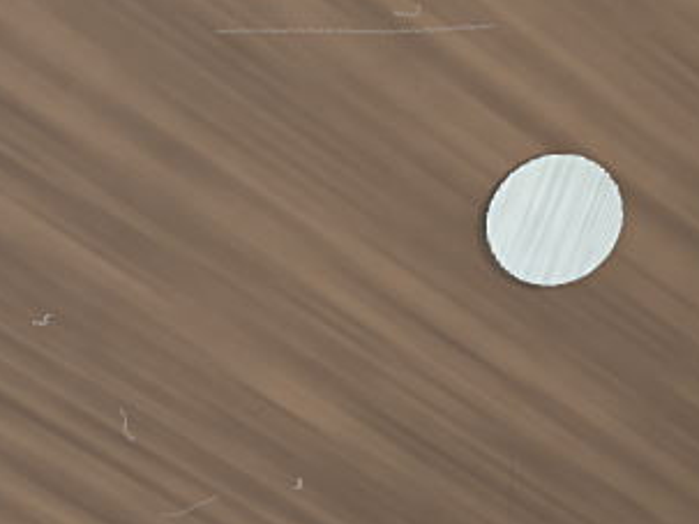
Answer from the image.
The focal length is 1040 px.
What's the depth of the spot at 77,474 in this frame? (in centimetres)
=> 19.8 centimetres
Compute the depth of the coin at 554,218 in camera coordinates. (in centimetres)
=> 19.3 centimetres
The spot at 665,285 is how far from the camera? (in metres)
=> 0.202 metres
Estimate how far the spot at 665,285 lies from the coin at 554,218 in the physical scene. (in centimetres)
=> 2.6 centimetres
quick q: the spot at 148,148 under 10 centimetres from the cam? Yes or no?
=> no
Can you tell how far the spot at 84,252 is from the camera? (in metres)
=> 0.184 metres
